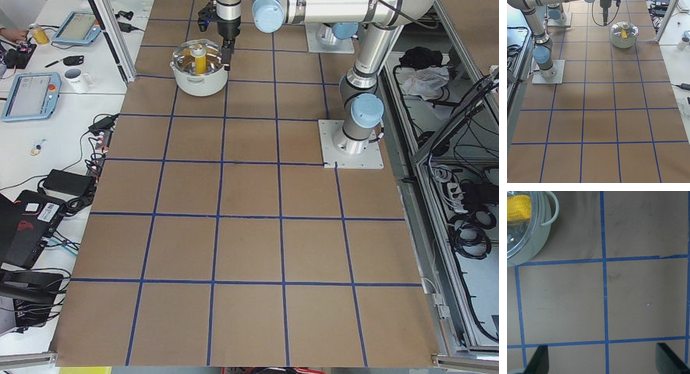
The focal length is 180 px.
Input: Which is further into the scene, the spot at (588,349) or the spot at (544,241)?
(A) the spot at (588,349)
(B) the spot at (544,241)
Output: (A) the spot at (588,349)
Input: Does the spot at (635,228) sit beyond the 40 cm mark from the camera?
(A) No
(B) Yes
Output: (B) Yes
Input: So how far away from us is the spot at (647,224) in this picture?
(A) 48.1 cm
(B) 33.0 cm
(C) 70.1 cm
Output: (A) 48.1 cm
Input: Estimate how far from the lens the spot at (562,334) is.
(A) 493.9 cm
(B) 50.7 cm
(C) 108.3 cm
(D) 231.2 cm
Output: (B) 50.7 cm
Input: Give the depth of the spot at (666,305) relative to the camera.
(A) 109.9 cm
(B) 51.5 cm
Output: (B) 51.5 cm
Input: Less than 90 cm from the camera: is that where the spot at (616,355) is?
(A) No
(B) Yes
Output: (B) Yes
